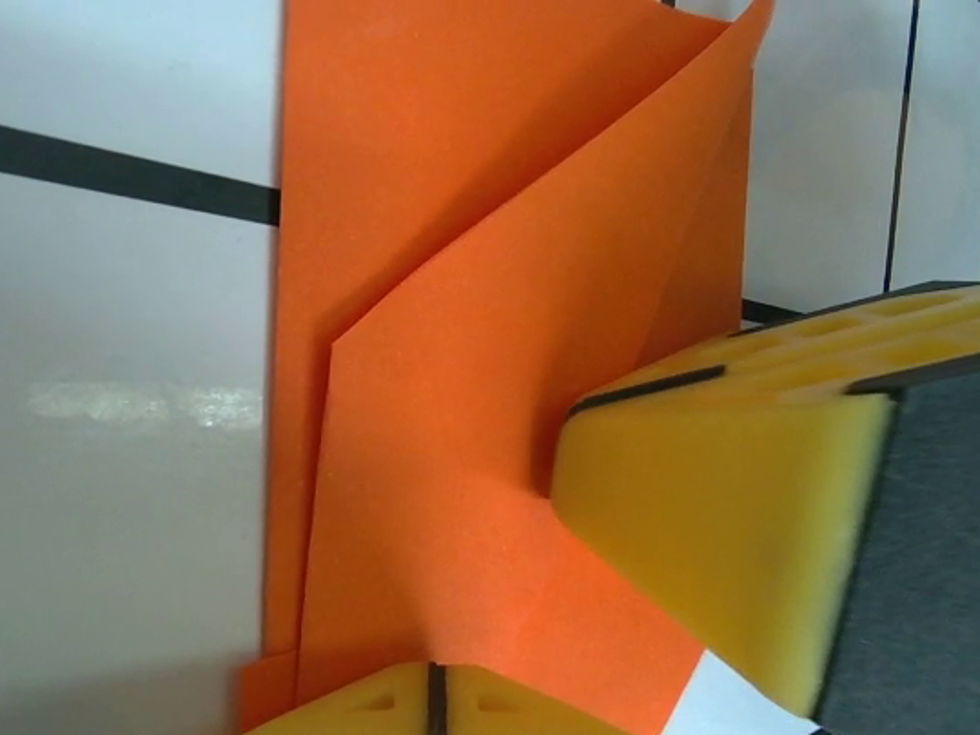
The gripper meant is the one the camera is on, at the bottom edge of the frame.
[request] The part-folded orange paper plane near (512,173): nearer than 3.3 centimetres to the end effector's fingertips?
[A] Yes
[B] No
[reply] B
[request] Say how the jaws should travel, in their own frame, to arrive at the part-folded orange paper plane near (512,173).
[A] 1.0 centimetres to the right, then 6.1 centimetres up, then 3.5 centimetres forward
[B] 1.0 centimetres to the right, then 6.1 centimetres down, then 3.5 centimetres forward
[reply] A
